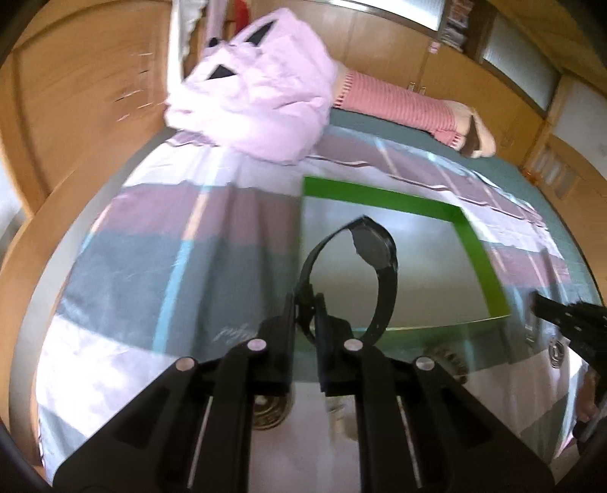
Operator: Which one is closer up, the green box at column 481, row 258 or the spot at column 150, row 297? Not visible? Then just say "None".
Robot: the spot at column 150, row 297
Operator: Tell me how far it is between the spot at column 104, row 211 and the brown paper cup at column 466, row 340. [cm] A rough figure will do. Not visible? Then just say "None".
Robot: None
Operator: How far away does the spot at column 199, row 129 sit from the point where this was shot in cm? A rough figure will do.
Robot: about 38 centimetres
